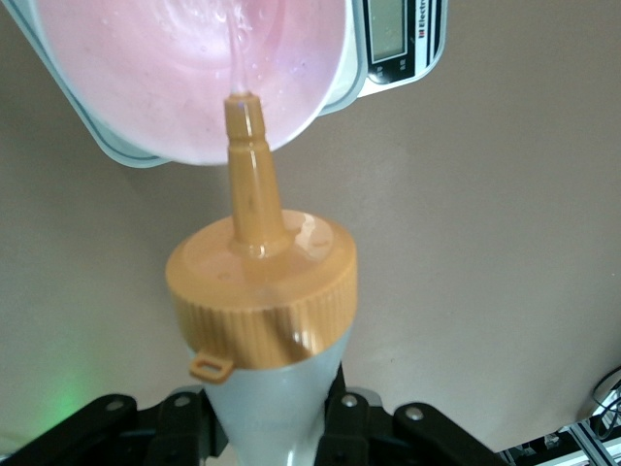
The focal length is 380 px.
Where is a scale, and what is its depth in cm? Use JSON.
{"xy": [395, 38], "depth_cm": 20.8}
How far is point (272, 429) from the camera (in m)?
0.097
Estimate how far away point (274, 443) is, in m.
0.100
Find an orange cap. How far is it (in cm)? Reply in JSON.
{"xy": [262, 282], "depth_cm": 8.0}
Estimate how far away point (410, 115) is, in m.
0.266
